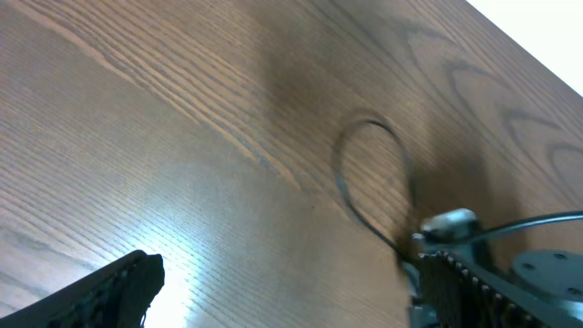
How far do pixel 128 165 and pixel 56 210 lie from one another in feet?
0.28

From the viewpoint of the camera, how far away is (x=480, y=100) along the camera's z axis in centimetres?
41.7

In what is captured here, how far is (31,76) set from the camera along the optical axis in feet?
1.01

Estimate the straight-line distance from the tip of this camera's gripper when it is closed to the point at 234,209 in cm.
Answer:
26.0

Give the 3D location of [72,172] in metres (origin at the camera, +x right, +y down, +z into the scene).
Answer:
(-0.237, 0.009, 0.314)

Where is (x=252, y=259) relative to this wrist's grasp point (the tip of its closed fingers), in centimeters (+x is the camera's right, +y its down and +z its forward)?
(-4.7, 7.8, 25.3)

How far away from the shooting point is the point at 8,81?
0.30 meters

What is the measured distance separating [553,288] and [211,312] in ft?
1.03

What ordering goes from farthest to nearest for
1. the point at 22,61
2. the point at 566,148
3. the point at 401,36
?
the point at 566,148
the point at 401,36
the point at 22,61

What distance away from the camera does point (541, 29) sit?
398mm

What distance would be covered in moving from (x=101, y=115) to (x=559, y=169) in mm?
625

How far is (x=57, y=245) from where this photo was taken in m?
0.31

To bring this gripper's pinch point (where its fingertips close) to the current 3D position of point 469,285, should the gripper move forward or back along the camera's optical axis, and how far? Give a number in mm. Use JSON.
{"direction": "back", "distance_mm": 23}

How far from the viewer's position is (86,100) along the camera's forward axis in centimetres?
31.8

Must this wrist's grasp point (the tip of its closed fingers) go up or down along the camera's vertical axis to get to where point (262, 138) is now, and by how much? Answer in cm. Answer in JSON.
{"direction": "up", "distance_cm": 6.5}

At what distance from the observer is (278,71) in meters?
0.36

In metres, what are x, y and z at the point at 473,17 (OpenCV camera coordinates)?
(0.257, -0.209, 0.419)

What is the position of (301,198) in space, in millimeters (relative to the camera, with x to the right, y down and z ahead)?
(9, 41, 362)

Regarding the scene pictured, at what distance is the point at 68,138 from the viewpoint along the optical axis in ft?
1.03

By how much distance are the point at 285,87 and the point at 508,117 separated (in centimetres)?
32.9

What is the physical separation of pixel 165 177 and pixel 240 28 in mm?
196

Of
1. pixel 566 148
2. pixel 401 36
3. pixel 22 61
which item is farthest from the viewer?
pixel 566 148

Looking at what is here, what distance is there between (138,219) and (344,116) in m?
0.27

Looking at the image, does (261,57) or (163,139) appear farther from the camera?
(261,57)

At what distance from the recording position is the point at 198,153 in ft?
1.11

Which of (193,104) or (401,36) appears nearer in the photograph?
(193,104)

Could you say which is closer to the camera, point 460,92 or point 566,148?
point 460,92
